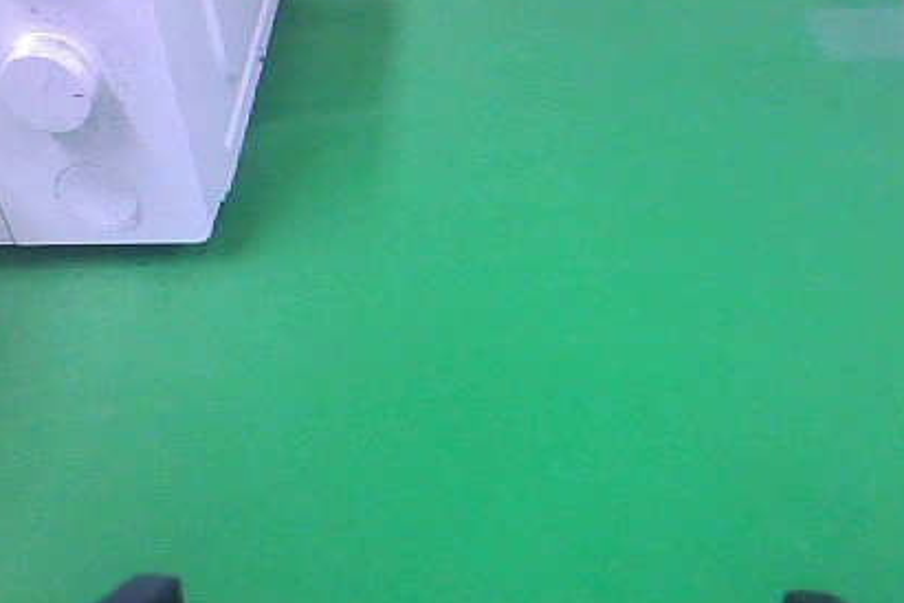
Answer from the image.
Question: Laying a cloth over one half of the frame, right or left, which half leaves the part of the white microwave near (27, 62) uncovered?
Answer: Right.

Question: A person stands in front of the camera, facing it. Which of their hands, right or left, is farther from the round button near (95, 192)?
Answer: Left.

